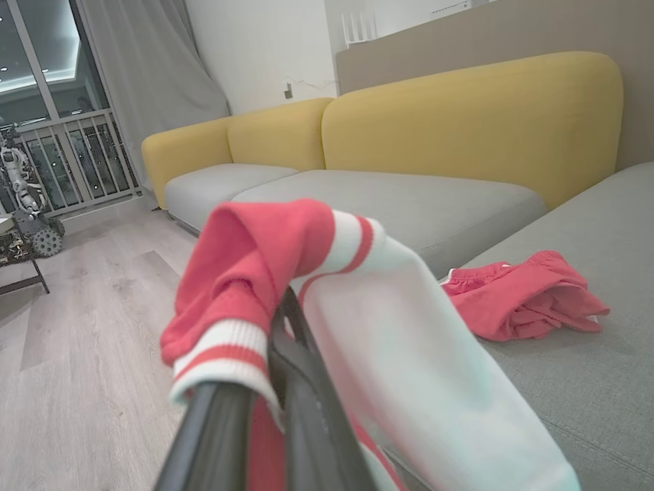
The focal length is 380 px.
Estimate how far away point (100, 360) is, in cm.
136.8
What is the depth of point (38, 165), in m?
3.522
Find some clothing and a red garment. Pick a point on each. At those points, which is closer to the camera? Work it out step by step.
Clothing: pixel (433, 402), depth: about 11.3 cm
Red garment: pixel (518, 300), depth: about 47.0 cm
Compare the depths: 11.3 < 47.0
Closer: clothing
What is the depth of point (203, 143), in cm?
298.8
